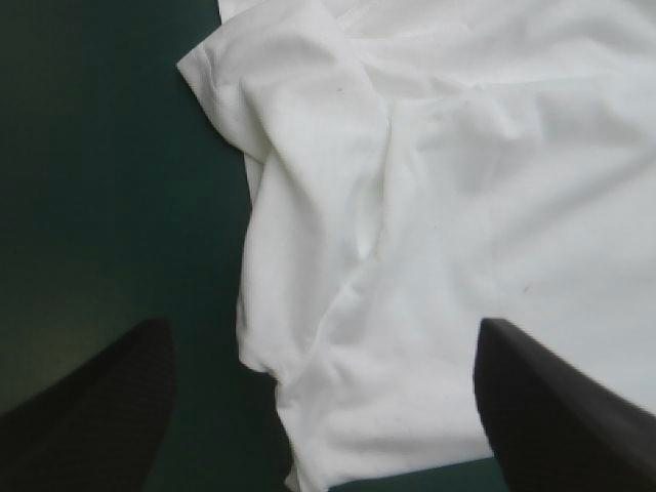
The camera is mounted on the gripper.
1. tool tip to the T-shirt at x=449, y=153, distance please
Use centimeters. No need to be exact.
Estimated at 20 cm.
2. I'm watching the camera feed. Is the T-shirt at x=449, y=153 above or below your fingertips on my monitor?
In the camera image, the T-shirt at x=449, y=153 is above the fingertips.
